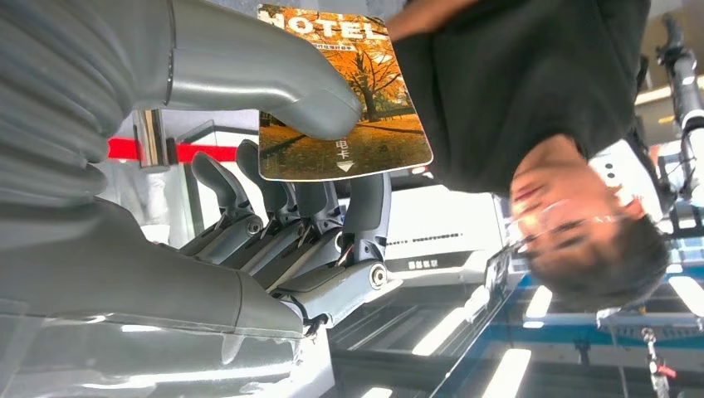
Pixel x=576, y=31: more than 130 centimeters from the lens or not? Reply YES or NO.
NO
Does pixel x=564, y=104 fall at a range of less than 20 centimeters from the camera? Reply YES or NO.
NO
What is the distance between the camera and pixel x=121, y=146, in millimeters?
787 millimeters
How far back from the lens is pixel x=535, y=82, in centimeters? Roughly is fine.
55 centimeters
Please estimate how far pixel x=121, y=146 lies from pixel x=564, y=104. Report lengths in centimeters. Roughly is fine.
87 centimeters
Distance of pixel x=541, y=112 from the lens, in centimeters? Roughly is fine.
56 centimeters
